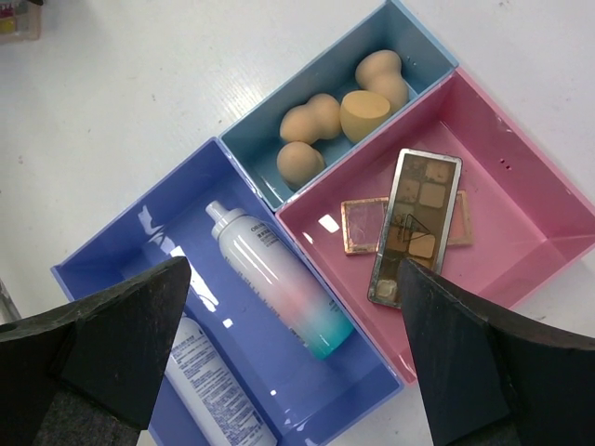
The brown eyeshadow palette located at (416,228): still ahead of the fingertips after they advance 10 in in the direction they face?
no
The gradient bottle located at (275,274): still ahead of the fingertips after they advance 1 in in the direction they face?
yes
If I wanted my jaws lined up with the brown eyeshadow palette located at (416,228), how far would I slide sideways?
right 9.4 cm
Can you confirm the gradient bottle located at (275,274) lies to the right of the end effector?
no
